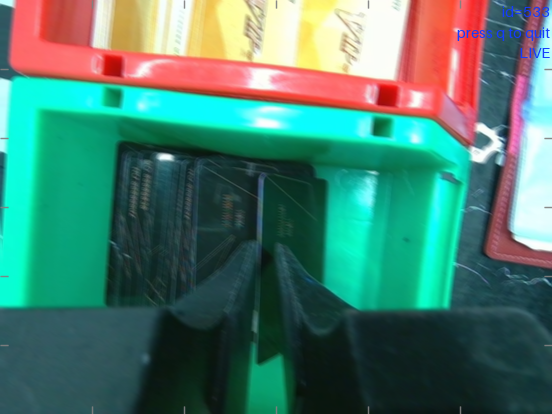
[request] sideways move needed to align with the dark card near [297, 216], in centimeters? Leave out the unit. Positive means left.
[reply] -1.6
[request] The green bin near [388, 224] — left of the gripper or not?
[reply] No
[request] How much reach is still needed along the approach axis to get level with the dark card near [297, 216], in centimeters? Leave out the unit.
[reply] 2.3
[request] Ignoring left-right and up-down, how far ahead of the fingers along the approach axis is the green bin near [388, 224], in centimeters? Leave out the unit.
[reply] 2.8
